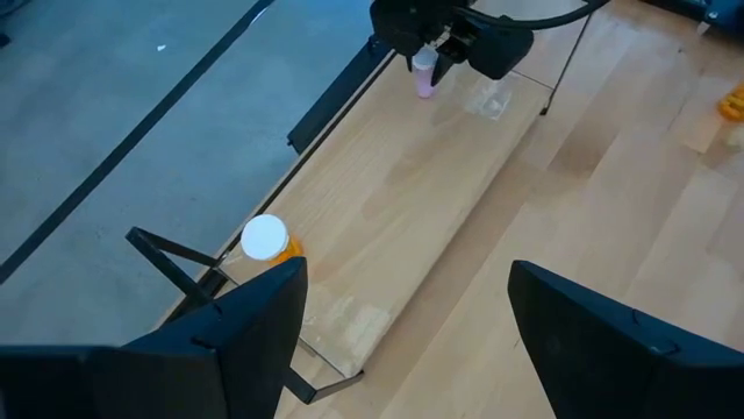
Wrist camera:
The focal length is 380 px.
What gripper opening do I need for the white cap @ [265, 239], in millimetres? 48 mm.
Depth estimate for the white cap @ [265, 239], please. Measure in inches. 14.4 in.
